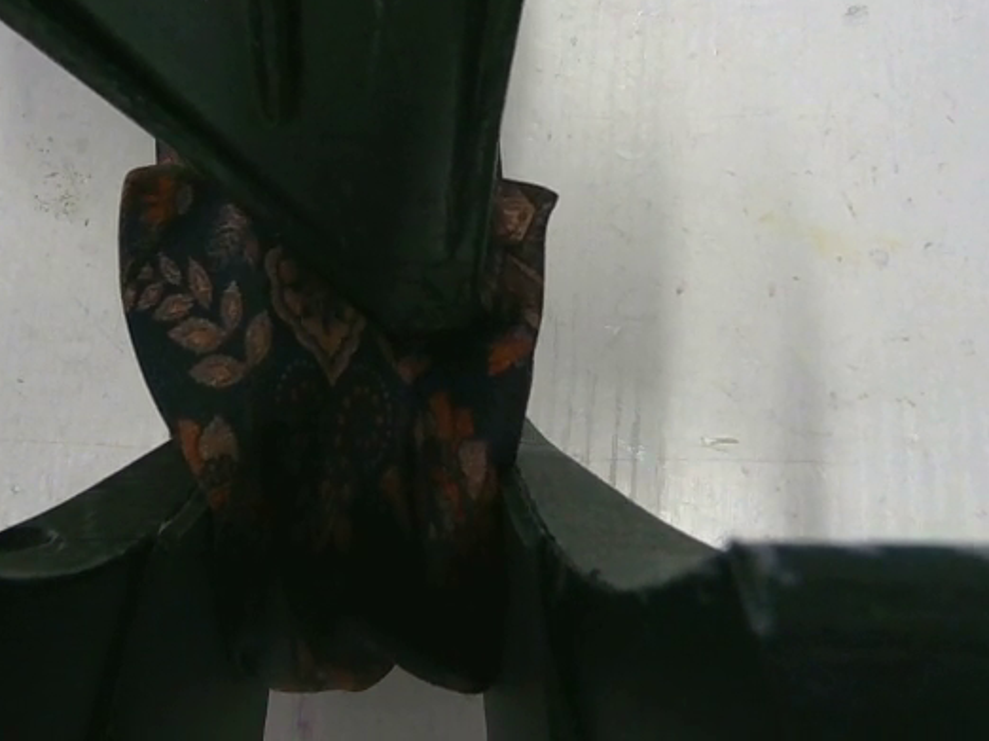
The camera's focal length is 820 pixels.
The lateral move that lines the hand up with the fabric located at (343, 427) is 0.002 m to the left.
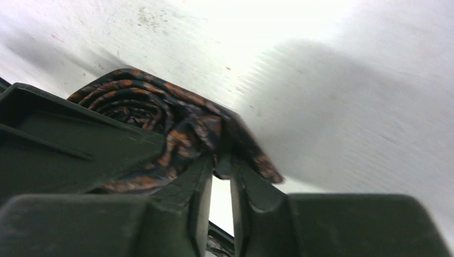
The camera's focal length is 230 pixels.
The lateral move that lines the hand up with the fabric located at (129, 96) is 0.053 m to the left.
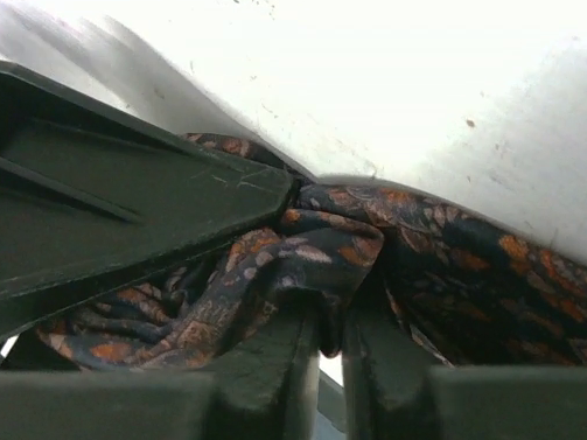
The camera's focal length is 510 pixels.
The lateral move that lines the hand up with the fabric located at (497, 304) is 0.032 m to the right.
